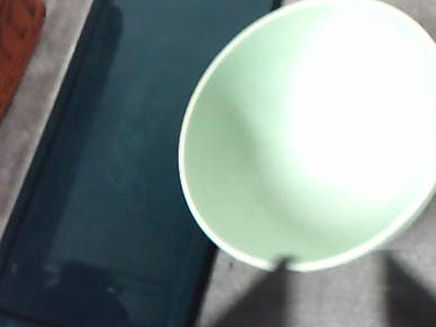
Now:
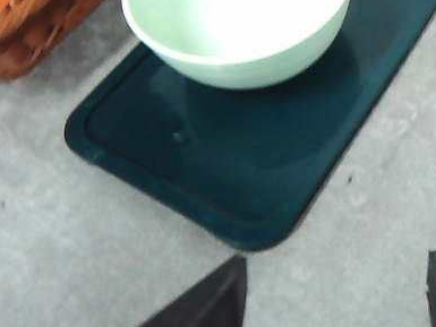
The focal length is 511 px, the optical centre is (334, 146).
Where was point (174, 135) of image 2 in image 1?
[68, 281]
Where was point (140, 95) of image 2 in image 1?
[32, 251]
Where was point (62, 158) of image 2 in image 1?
out of view
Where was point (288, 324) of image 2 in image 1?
out of view
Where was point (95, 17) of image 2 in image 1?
out of view
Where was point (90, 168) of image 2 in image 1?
out of view
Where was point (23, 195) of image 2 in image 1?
out of view
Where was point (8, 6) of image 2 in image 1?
out of view
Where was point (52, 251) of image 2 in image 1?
out of view
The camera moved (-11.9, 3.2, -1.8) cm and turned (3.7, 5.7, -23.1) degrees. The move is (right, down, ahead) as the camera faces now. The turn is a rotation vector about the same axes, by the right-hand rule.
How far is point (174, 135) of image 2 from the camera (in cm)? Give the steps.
Same point in image 1: (68, 281)
Lens distortion: small
Without the rotation = (68, 281) rotated by (-3.7, -5.7, 23.1) degrees = (-45, 190)
Shift in x = -45 - 174 = -219 px
Pixels from centre = -45 - 334 = -379 px
Depth = (focal length * move right - pixels from centre * move ahead) / shift = (511 * (-11.9) - (-379) * (-1.8)) / (-219) = (-6080.9 - 682.2) / (-219) = -6763.1 / (-219) = 30.9 cm
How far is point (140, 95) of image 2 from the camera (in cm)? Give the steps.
Same point in image 1: (32, 251)
Lens distortion: small
Without the rotation = (32, 251) rotated by (-3.7, -5.7, 23.1) degrees = (-69, 145)
Shift in x = -69 - 140 = -209 px
Pixels from centre = -69 - 334 = -403 px
Depth = (focal length * move right - pixels from centre * move ahead) / shift = (511 * (-11.9) - (-403) * (-1.8)) / (-209) = (-6080.9 - 725.4) / (-209) = -6806.3 / (-209) = 32.6 cm
